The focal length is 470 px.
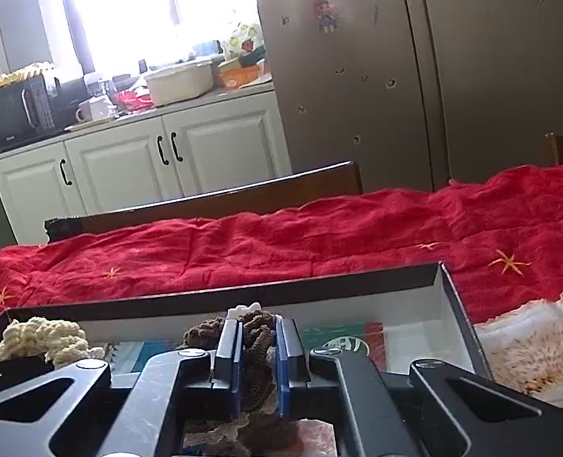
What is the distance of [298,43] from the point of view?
1172 mm

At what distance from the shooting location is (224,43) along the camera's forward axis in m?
1.781

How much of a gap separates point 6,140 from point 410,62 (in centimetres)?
167.3

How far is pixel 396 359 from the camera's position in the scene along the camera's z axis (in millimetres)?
243

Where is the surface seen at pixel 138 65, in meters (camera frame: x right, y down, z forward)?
(-0.646, -0.743, 1.970)

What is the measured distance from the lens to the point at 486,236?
0.346m

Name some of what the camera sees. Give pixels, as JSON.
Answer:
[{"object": "brown ring", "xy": [257, 356]}]

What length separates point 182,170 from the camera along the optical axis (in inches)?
67.91

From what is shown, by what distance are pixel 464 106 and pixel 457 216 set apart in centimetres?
92.9

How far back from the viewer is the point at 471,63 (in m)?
1.138

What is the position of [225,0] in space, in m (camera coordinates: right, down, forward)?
(-0.239, -0.999, 1.871)

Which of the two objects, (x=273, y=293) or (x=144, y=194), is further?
(x=144, y=194)

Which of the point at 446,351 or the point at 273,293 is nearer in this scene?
the point at 446,351

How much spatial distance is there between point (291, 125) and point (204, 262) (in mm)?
911

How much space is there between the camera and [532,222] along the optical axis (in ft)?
1.171

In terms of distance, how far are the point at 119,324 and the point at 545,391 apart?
0.877 feet

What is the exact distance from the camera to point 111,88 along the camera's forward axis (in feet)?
6.120

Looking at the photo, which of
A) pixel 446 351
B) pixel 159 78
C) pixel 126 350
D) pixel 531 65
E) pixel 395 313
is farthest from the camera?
pixel 159 78
